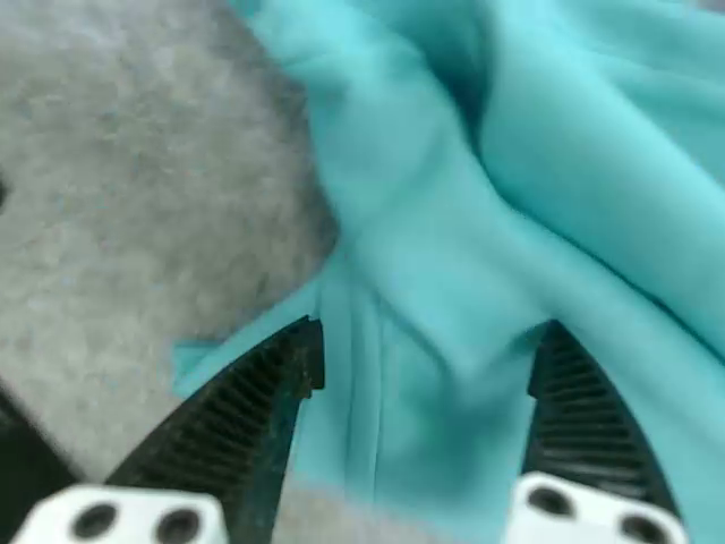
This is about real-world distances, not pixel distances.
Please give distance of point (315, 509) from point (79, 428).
9.4 cm
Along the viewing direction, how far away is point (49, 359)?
17.6 cm
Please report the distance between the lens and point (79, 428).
19.0 cm
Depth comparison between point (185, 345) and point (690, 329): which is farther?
point (185, 345)
